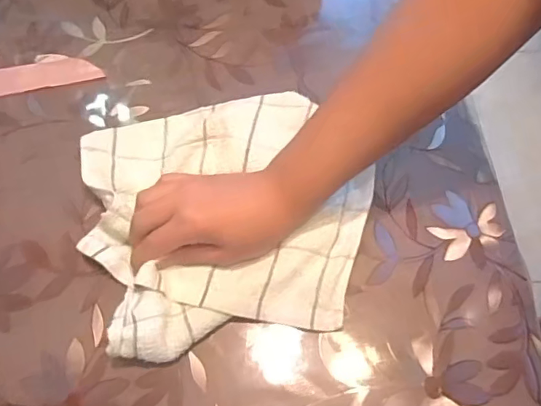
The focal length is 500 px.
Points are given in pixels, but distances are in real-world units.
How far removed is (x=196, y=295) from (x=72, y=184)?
0.594 ft

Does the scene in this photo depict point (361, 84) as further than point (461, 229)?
No

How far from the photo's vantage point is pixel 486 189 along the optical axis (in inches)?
20.34

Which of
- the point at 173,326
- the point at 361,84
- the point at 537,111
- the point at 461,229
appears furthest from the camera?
the point at 537,111

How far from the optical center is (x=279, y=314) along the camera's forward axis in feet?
1.462

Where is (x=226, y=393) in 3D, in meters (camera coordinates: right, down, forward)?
(-0.038, 0.165, 0.424)

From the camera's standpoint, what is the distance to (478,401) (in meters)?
0.416

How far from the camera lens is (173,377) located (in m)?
0.427

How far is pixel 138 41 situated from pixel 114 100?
3.79 inches

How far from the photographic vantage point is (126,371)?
0.429 metres

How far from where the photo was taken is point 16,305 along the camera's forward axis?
1.499 feet

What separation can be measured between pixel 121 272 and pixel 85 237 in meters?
0.050

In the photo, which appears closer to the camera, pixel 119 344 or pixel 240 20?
pixel 119 344

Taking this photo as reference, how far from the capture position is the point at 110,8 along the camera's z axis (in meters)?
0.642

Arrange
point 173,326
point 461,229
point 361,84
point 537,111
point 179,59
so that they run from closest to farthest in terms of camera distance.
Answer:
point 361,84 → point 173,326 → point 461,229 → point 179,59 → point 537,111

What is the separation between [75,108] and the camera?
56.4cm

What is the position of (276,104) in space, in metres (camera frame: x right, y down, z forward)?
(0.006, -0.102, 0.534)

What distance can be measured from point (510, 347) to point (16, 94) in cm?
57.7

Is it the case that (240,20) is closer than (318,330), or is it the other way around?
(318,330)

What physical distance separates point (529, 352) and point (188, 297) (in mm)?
310

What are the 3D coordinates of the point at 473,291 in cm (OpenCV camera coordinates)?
(19.0, 8.3, 46.4)

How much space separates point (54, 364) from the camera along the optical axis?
43.1 cm

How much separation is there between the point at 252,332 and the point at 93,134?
0.259 m
